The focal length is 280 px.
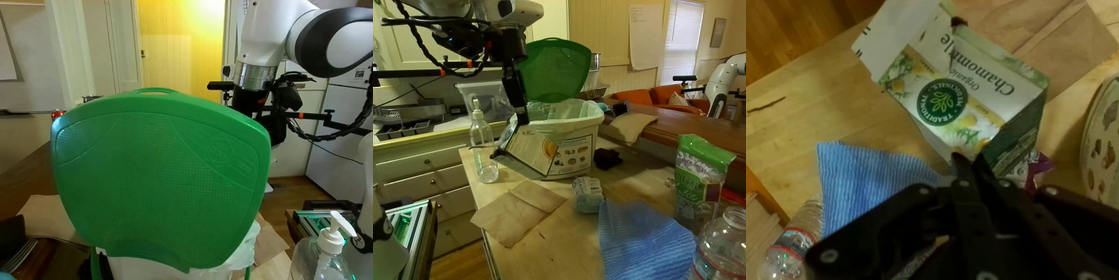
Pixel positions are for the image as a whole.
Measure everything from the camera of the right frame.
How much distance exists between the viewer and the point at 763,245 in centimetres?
173.3

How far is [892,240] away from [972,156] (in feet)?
0.244

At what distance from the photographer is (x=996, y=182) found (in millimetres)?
130

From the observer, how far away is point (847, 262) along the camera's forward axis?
0.268 ft

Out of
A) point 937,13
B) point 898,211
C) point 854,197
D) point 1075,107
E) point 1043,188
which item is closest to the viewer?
point 898,211

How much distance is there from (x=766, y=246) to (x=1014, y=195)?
6.759 ft

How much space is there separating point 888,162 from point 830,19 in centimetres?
106.5

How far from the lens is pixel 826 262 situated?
80 mm

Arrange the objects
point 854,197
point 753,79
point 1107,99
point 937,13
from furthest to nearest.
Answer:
point 753,79 → point 854,197 → point 1107,99 → point 937,13

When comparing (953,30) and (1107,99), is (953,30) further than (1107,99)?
No

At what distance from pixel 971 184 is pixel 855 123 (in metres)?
0.353

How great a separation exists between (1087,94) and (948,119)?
0.998 feet

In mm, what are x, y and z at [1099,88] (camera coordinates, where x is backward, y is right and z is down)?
(-389, 217, -67)

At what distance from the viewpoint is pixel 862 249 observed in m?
0.087

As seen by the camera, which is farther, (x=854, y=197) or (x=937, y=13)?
(x=854, y=197)

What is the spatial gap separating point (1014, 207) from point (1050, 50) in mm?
321

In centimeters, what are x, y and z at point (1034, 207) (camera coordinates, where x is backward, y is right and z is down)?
(-10.5, 3.6, 2.4)

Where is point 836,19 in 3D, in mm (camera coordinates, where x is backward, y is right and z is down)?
(-1261, -432, -544)

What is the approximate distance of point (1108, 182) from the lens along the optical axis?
314mm

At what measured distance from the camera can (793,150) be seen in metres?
0.485

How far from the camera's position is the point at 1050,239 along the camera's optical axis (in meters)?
0.088

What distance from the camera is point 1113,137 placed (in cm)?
30.9

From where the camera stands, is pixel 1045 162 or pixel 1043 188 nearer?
pixel 1043 188
